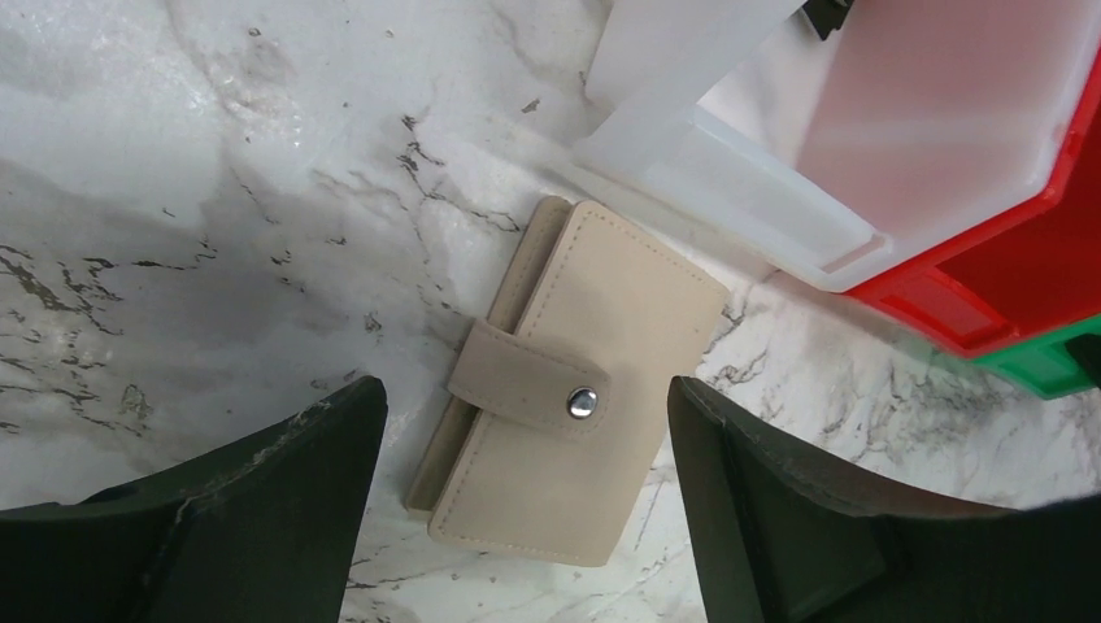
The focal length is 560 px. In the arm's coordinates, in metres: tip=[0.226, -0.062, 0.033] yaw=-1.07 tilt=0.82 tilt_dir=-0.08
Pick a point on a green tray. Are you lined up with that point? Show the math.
Green tray: pixel (1038, 364)
Spot straight below the gripper: (523, 385)
Offset right in the picture: about 0.285 m
Offset up in the picture: about -0.033 m, after correcting for the viewing angle (in raw pixels, the point is above the landing spot)
Picture right, in the arm's axes = (cos(yaw), sin(yaw)) = (cos(-1.07), sin(-1.07)) = (0.480, -0.877)
Picture up, in the arm's axes = (-sin(yaw), cos(yaw)) = (0.877, 0.480)
Move = offset right * picture right + offset up * picture up = 0.285 * (0.480, -0.877) + (-0.033) * (0.877, 0.480) = (0.108, -0.266) m
New position = tip + move = (0.226, -0.062) + (0.108, -0.266) = (0.334, -0.328) m
Distance to move = sqrt(0.108^2 + (-0.266)^2) = 0.287 m
Lined up (within 0.02 m)? 0.287 >= 0.02, so no
